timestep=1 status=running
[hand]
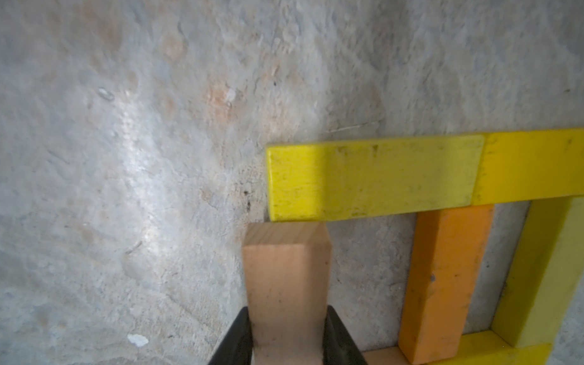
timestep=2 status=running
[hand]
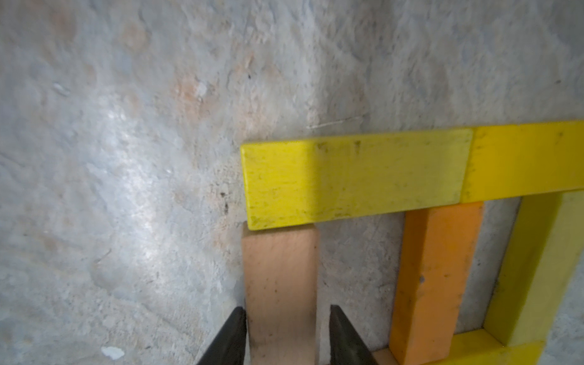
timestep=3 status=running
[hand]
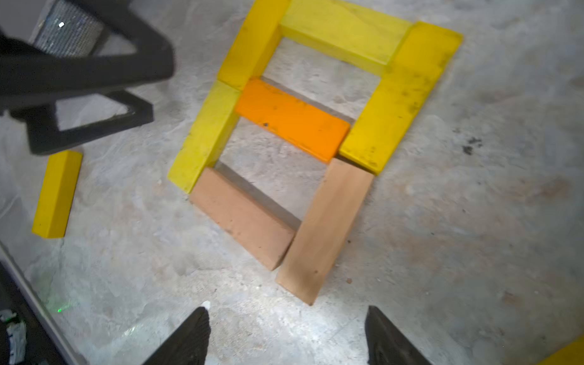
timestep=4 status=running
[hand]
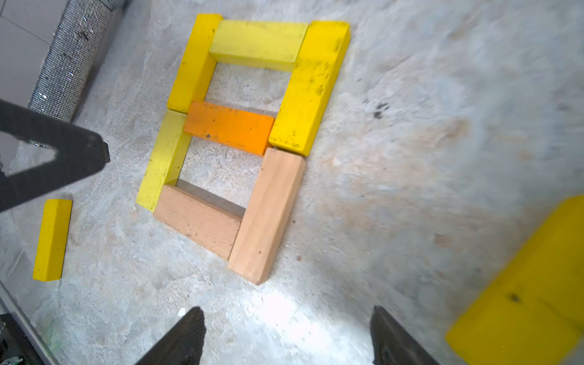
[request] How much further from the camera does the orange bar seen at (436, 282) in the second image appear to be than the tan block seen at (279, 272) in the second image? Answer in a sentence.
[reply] Seen from the camera, the orange bar seen at (436, 282) in the second image lies further off than the tan block seen at (279, 272) in the second image by about 27 mm.
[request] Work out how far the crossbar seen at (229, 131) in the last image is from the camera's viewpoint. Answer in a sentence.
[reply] The estimated depth of the crossbar seen at (229, 131) in the last image from the camera is 176 mm.
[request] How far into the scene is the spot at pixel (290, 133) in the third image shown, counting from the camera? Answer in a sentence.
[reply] The z-distance from the camera to the spot at pixel (290, 133) in the third image shown is 160 mm.
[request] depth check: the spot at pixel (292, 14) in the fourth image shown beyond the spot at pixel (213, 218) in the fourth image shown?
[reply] yep
